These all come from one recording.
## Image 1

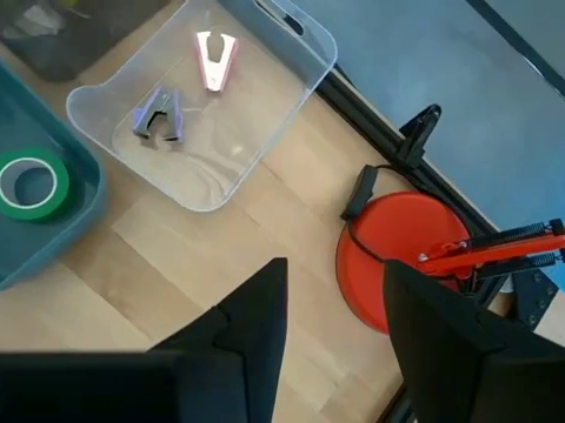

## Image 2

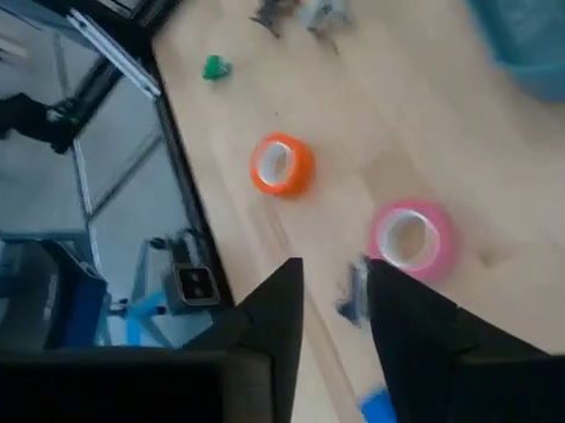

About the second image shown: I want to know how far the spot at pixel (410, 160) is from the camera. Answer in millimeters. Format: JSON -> {"estimate_mm": 312}
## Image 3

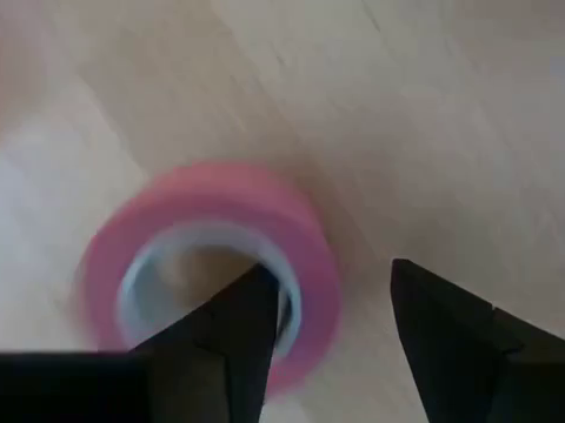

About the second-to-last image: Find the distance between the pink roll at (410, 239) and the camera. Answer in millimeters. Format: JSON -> {"estimate_mm": 301}
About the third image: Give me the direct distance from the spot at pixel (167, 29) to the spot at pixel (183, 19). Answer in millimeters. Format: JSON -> {"estimate_mm": 6}
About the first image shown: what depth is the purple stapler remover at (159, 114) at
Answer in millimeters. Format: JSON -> {"estimate_mm": 368}
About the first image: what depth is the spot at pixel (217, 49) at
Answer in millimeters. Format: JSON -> {"estimate_mm": 389}
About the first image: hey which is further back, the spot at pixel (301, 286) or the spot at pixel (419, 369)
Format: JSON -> {"estimate": "spot at pixel (301, 286)"}
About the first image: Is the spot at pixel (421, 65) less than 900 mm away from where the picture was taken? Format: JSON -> {"estimate": false}
